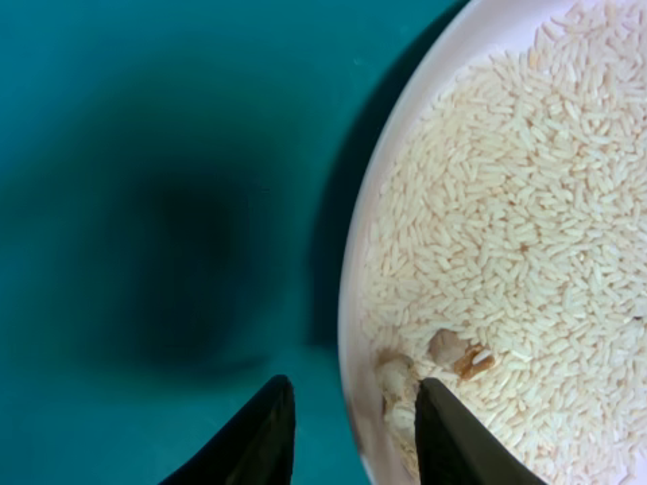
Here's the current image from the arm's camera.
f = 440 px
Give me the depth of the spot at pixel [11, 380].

101 mm.

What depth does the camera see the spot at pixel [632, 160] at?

112 mm.

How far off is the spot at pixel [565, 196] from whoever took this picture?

112 mm.

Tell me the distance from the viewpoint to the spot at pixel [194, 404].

109 mm.

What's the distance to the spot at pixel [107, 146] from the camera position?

97 mm.

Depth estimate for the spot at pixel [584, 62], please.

105 mm.

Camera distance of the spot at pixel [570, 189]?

111 mm.

